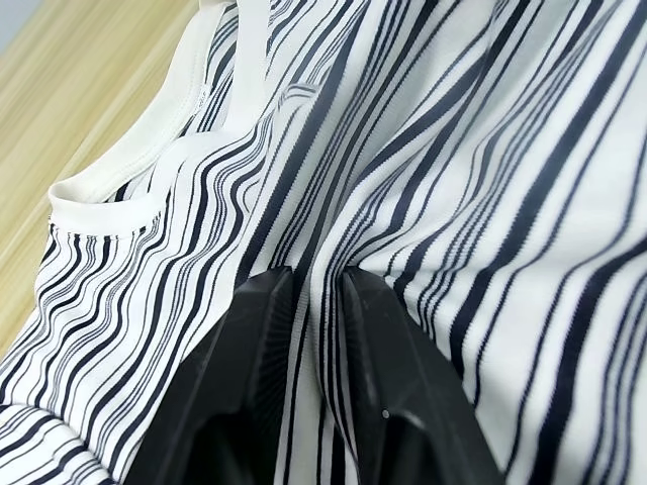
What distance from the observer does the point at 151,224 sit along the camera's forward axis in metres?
0.152

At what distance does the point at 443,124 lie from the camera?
0.093m

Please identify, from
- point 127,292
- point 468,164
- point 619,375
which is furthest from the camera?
point 127,292

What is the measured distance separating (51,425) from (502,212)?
0.198 meters

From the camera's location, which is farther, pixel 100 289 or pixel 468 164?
pixel 100 289

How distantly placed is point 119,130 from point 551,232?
0.232 m

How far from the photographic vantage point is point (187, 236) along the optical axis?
0.137 metres

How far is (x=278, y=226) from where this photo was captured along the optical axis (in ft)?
0.328

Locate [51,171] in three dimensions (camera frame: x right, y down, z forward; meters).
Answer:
(-0.196, -0.063, 0.216)

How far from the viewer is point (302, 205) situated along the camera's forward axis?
0.328 ft

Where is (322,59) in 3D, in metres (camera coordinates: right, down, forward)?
(-0.001, -0.079, 0.121)

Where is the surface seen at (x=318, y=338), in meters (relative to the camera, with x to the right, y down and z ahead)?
(-0.002, 0.023, 0.089)

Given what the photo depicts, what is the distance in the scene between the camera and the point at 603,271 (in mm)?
66

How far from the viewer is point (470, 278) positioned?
0.248ft

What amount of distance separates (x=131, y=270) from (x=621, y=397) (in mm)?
164

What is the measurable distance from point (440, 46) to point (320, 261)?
0.078 metres

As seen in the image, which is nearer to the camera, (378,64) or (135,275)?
(378,64)

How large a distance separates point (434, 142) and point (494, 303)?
51 millimetres

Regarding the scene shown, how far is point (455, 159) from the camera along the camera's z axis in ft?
0.291

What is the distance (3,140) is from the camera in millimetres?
297

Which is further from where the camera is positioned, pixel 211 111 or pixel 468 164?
pixel 211 111

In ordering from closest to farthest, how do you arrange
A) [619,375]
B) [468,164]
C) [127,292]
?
[619,375] < [468,164] < [127,292]

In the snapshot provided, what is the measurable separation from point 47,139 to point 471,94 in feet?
1.011
